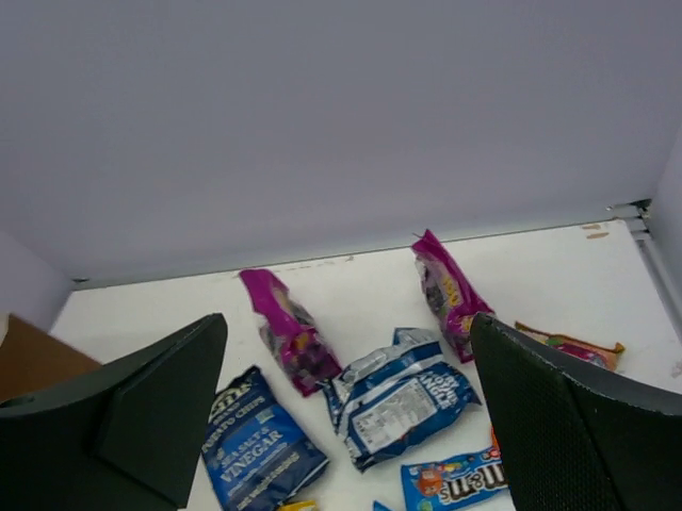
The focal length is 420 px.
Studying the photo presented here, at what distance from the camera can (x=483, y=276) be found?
0.655m

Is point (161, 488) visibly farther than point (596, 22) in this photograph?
No

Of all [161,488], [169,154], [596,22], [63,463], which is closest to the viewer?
[63,463]

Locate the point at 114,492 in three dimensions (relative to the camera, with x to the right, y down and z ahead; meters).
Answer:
(-0.045, 0.044, 0.079)

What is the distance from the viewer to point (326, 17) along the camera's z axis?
483 millimetres

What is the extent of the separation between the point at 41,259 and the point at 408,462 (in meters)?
0.886

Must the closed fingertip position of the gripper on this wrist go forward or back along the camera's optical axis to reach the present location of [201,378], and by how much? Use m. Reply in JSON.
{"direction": "back", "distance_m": 0.026}

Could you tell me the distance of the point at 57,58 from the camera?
0.544 metres

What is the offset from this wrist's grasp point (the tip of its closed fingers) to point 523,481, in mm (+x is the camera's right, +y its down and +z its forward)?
(45, 37, -46)

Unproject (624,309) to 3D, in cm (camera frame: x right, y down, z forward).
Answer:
(37.3, 6.4, 56.1)

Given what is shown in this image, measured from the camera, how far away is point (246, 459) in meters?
0.542

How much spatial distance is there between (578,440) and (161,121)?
66.4 cm

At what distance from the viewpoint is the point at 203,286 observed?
821mm

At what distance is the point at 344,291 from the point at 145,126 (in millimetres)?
400

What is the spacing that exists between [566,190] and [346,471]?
1.746 feet

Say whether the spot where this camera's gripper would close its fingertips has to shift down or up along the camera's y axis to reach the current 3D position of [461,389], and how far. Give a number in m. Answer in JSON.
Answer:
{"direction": "down", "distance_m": 0.138}

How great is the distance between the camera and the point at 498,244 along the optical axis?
0.684 metres

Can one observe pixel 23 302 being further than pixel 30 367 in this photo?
Yes

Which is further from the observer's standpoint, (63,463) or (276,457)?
(276,457)

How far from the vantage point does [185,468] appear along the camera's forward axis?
0.112 m

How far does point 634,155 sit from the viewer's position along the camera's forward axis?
0.602 m

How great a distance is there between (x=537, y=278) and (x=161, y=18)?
2.007ft

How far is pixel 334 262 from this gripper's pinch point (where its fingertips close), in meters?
0.612

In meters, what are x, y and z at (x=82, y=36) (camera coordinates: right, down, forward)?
(-0.334, -0.283, 0.518)

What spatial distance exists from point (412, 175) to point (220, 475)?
0.507 metres

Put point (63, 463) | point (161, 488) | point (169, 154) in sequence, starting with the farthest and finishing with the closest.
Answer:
point (169, 154)
point (161, 488)
point (63, 463)

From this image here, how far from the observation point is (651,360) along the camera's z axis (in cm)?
51.5
